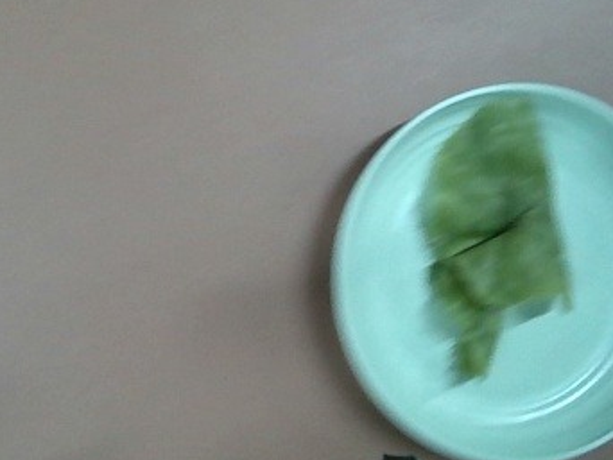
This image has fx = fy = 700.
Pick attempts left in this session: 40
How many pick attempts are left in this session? There are 40 pick attempts left in this session.
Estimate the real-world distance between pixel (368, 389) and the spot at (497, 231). I'd say 10.8 cm.
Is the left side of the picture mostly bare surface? Yes, the left side is mostly bare surface.
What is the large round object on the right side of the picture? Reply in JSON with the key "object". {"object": "plate"}
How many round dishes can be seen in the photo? One dish
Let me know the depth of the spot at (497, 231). The spot at (497, 231) sits about 38.0 cm away.
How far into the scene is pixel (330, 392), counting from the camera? 37.6 cm, roughly.
